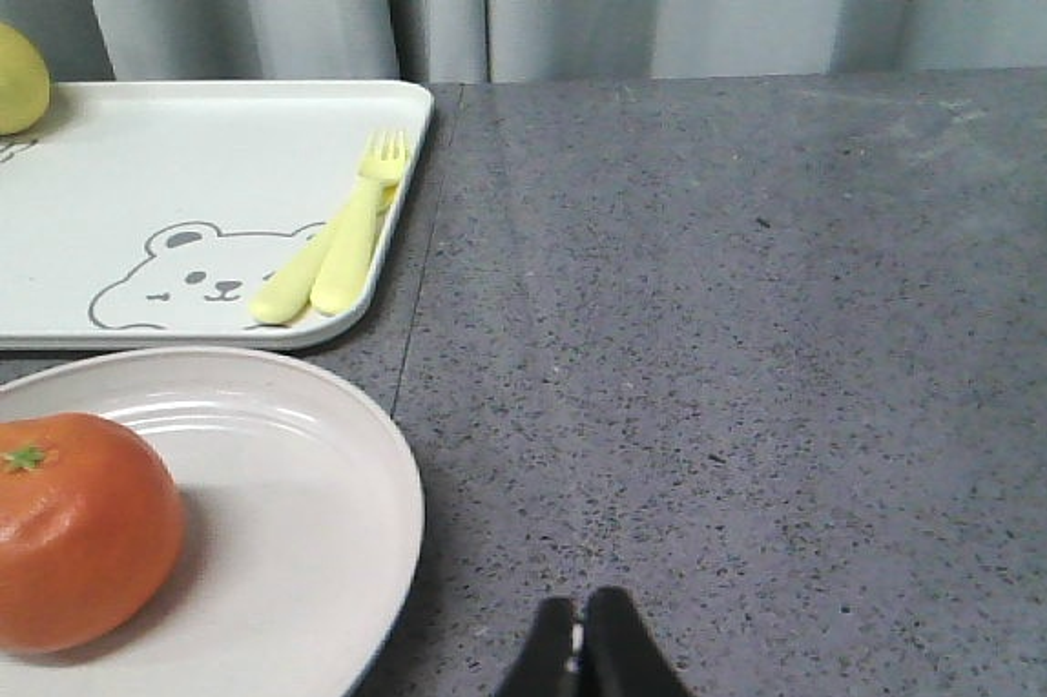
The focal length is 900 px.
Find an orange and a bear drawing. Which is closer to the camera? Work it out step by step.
Orange: at (92, 502), depth: about 25.2 cm
Bear drawing: at (192, 283), depth: about 42.1 cm
Compare the depths: 25.2 < 42.1
Closer to the camera: orange
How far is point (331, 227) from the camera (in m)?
0.44
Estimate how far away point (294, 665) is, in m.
0.27
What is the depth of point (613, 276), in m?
0.42
